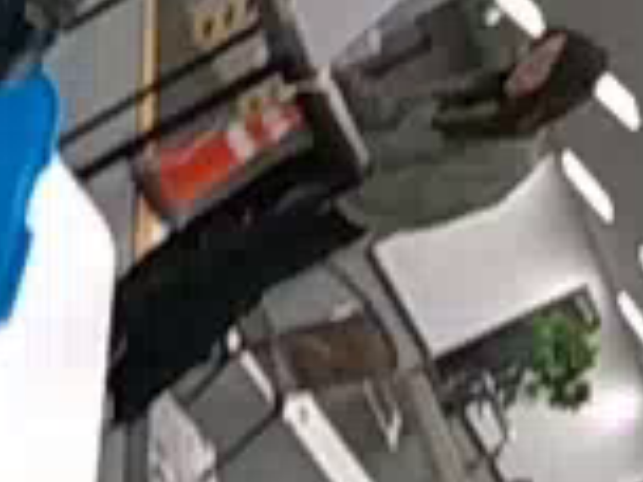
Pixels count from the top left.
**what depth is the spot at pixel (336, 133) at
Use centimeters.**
197 cm

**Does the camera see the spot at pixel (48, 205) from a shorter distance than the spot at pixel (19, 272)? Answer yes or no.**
no

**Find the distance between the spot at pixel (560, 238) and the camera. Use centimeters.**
751 cm

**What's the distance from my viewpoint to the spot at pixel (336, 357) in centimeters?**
276 cm

